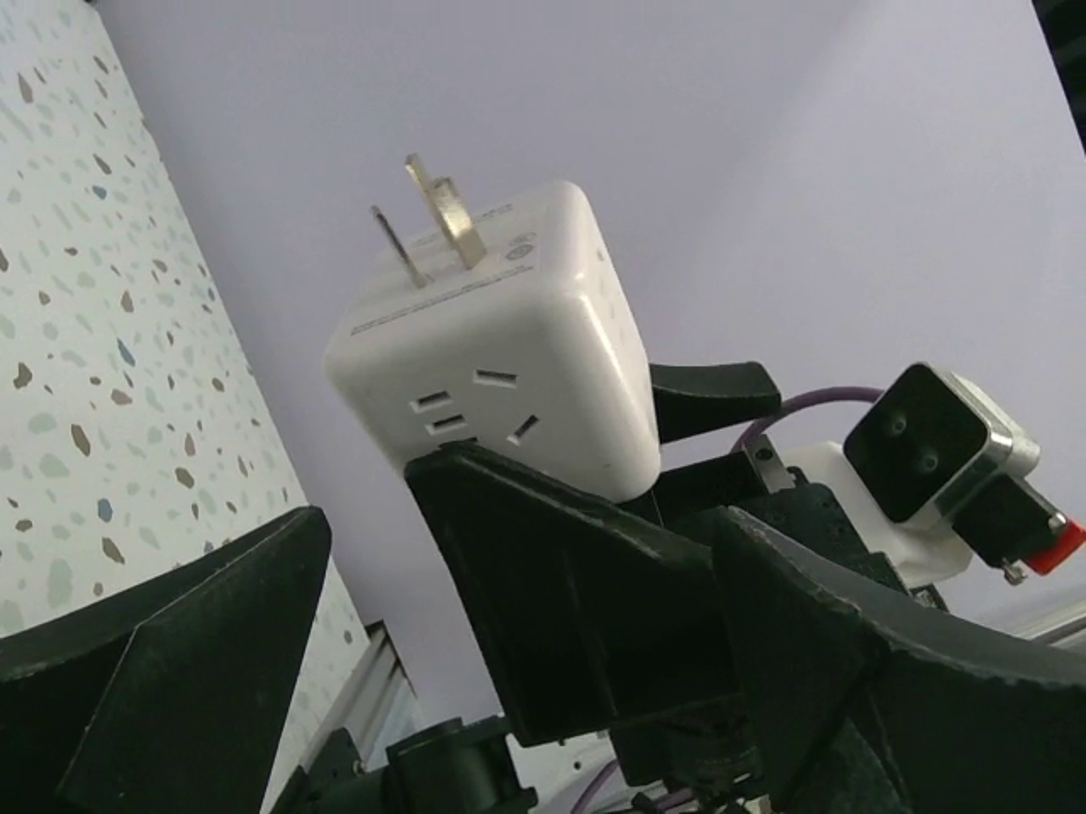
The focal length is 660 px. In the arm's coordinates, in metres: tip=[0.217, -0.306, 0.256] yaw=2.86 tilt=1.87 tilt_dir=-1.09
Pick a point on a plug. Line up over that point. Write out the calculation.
Plug: pixel (487, 331)
Going straight down, the gripper lands at: (517, 521)
Error right in the image: about -0.039 m
Error up in the image: about -0.027 m, ignoring height (the point only appears above the landing spot because of the viewpoint)
Image right, in the arm's axes = (cos(yaw), sin(yaw)) = (cos(2.86), sin(2.86)) = (-0.961, 0.278)
Image up, in the arm's axes = (-sin(yaw), cos(yaw)) = (-0.278, -0.961)
Move = error right * image right + error up * image up = -0.039 * (-0.961, 0.278) + (-0.027) * (-0.278, -0.961) = (0.045, 0.015) m
Goal = tip + move = (0.217, -0.306) + (0.045, 0.015) = (0.262, -0.291) m
Length of the move = sqrt(0.045^2 + 0.015^2) = 0.047 m
Lined up before the move (within 0.02 m)? 0.047 >= 0.02, so no
